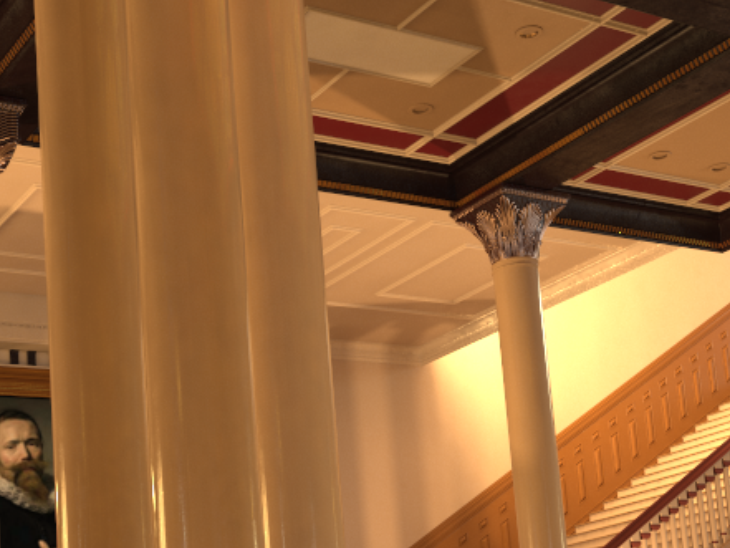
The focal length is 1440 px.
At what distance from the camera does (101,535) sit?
5.09m

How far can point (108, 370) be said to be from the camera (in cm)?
529

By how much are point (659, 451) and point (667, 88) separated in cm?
964

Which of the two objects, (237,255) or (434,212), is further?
(434,212)

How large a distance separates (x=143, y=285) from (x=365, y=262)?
8881mm

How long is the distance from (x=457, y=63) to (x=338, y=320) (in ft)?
19.9

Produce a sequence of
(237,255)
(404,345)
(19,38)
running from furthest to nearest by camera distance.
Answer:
(404,345) > (19,38) > (237,255)

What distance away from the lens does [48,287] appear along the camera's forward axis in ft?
18.0

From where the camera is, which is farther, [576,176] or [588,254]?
[588,254]

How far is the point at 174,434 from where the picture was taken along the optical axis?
178 inches

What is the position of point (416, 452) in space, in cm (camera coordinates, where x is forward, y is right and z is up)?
(1628, 62, -203)

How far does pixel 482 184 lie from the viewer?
437 inches

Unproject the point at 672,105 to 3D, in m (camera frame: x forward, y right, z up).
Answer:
(9.81, 2.05, 1.11)

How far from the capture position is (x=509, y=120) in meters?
10.6

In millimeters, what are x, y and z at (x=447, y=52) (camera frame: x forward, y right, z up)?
(9493, 521, 1394)

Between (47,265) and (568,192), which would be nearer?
(47,265)

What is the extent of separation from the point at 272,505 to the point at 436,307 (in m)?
9.71

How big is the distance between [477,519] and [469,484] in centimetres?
42

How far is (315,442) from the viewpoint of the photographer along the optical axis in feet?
18.6

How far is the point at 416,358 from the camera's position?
1668 cm

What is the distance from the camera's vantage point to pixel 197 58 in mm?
4908

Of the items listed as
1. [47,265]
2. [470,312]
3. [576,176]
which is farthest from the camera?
[470,312]

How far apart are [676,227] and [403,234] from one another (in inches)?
94.4
